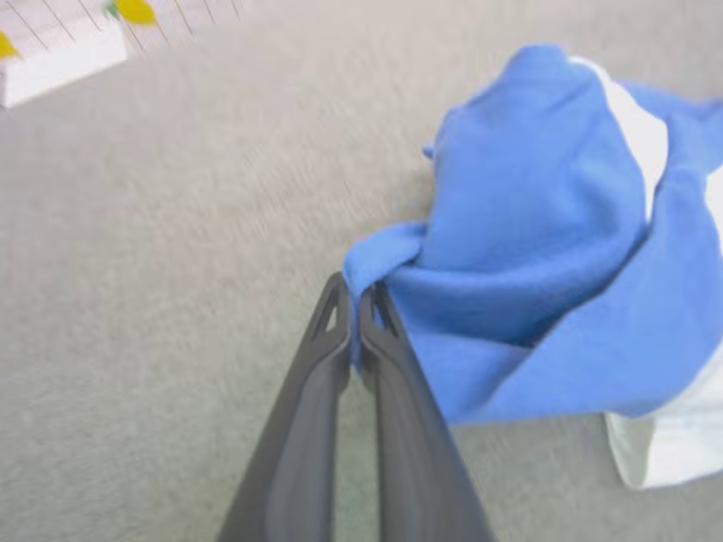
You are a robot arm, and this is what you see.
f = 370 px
Can you tell me whether the spot at pixel (x=523, y=464) or the spot at pixel (x=271, y=71) is closer to the camera? The spot at pixel (x=523, y=464).
Find out if the spot at pixel (x=508, y=25) is farther than 100 mm from the camera
Return a boolean. True
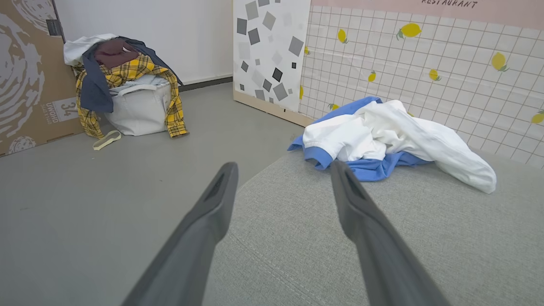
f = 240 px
Can you tell me whether the spot at pixel (x=233, y=285) or the spot at pixel (x=323, y=52) is closer to the camera? The spot at pixel (x=233, y=285).
Find out if the spot at pixel (x=301, y=89) is farther than 2000 mm from the camera
Return a boolean. False
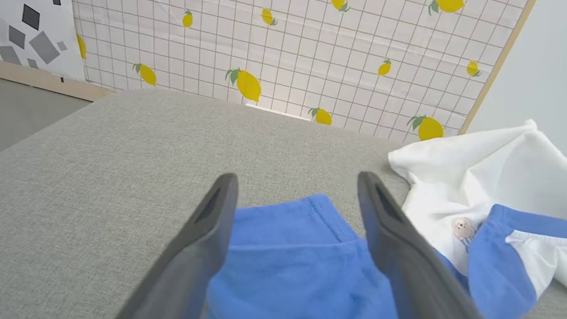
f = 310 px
Can you tell me whether the spot at pixel (x=37, y=160) or the spot at pixel (x=544, y=38) is closer to the camera? The spot at pixel (x=37, y=160).
Find out if the spot at pixel (x=136, y=180) is farther than 200 mm from the camera
Return a boolean. True
